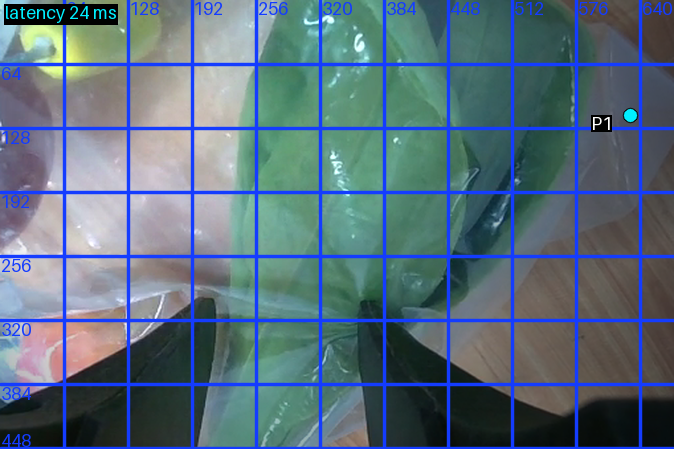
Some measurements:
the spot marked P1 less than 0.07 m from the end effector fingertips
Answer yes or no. no
